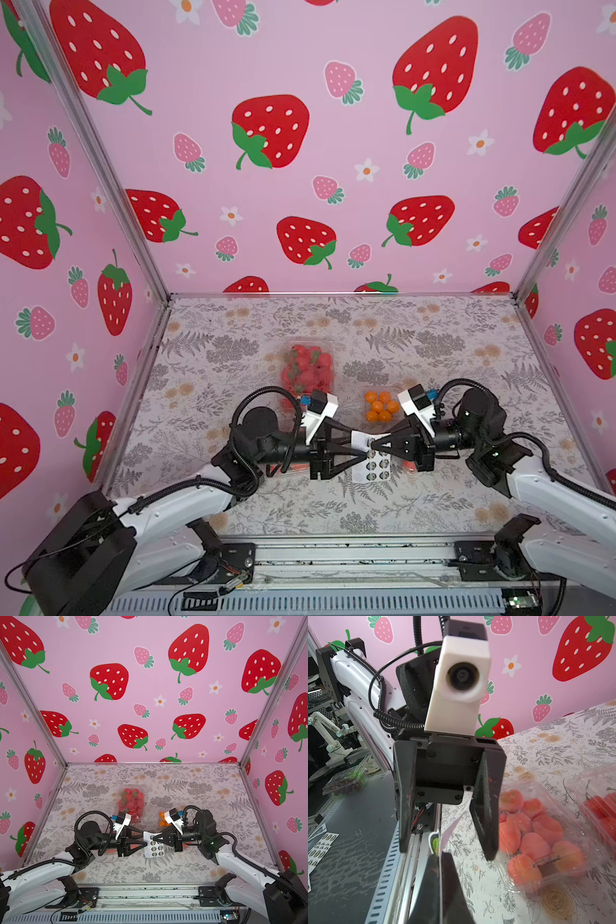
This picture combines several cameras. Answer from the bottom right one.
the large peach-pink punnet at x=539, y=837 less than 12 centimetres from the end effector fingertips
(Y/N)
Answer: N
